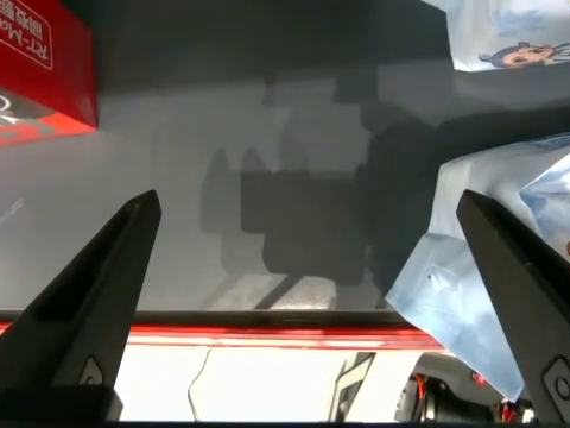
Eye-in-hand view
Based on this photo, what's the distance between the spot at pixel column 49, row 245 and the shelf at column 259, row 143 (cm)? Number only.
13.8
Based on this photo, what's the distance between the spot at pixel column 322, row 300 and the spot at pixel column 244, row 327 (cm)? Number only.
4.5
Based on this photo, what's the distance between the spot at pixel column 32, row 184 and the spot at pixel column 377, row 168 (cm)? Number only.
20.3
Based on this photo, what's the distance between the spot at pixel column 49, row 49 and the spot at pixel column 485, row 164 (cm)? Number only.
20.6
